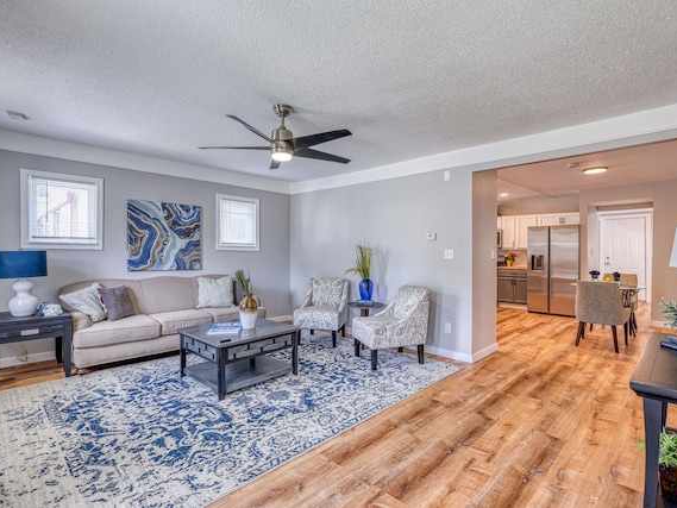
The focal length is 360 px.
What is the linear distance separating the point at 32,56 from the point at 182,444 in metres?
2.66

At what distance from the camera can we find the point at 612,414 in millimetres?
2746

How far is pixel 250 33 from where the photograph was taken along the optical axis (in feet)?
6.71

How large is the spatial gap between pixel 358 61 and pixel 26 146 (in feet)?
12.8

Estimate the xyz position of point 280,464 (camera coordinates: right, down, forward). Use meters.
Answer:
(-0.35, 1.26, 2.17)

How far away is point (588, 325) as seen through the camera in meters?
6.02

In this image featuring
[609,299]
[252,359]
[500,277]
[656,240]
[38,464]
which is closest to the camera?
[38,464]

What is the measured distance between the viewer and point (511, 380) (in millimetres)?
3519

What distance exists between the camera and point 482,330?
4.30 m

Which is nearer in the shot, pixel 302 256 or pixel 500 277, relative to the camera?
pixel 302 256

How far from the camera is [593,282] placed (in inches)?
182

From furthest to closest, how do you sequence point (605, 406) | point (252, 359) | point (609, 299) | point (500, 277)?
point (500, 277) → point (609, 299) → point (252, 359) → point (605, 406)

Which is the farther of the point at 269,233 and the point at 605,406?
the point at 269,233

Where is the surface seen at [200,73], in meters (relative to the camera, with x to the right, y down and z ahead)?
(-0.95, -1.24, 2.51)

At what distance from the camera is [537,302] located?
23.4ft

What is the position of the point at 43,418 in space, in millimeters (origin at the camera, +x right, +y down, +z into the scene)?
(-2203, 1228, 2775)

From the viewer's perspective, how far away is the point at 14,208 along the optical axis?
4.00 metres

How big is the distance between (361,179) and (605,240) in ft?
22.3

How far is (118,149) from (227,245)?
193 centimetres

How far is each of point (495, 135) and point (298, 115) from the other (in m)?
2.03

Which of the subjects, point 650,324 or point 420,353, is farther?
point 650,324

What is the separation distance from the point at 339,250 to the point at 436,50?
3.74 meters

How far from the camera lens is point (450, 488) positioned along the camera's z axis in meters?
1.94
